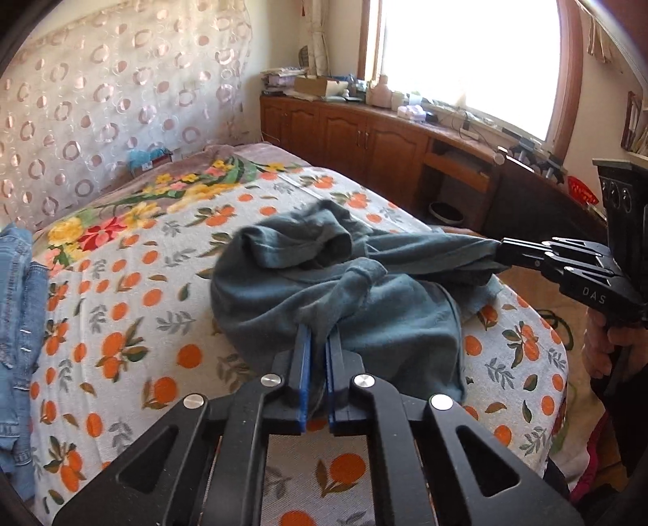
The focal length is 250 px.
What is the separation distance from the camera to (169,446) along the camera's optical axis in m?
0.05

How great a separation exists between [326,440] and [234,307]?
0.330 ft

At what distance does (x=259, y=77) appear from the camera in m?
1.58

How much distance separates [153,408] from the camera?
130mm

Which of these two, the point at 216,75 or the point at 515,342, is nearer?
the point at 515,342

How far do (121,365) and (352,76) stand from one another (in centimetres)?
204.8

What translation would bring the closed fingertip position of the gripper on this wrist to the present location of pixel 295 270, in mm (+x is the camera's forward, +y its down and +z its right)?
(23, -37, -13)

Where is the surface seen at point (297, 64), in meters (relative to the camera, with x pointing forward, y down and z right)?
(1.685, -1.888, -0.180)

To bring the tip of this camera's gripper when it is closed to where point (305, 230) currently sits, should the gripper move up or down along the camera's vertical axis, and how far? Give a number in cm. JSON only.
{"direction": "up", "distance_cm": 6.2}

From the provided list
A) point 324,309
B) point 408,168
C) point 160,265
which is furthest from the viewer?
point 408,168

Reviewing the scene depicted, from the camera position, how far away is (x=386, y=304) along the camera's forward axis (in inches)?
4.80

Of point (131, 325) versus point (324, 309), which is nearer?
point (324, 309)

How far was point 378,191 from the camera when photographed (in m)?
1.43

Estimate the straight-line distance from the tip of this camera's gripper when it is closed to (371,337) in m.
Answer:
0.03

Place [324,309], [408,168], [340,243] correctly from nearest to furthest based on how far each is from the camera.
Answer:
[324,309] → [340,243] → [408,168]

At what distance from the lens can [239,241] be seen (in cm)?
15.1

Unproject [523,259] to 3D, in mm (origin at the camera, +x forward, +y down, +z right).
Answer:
(126, -10, 137)

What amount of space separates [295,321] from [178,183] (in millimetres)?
1070

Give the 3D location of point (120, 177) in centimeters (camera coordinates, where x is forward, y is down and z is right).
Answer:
(131.1, -70.7, -144.5)

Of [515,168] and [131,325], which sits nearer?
[131,325]

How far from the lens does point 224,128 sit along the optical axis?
5.478 feet

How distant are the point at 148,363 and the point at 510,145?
164.6cm

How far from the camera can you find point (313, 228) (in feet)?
0.51

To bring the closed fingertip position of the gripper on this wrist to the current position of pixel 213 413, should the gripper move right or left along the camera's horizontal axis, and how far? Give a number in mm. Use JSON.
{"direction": "left", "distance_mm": 32}

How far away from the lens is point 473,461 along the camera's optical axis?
45mm

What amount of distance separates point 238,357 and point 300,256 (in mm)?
86

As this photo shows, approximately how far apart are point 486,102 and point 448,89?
0.27 meters
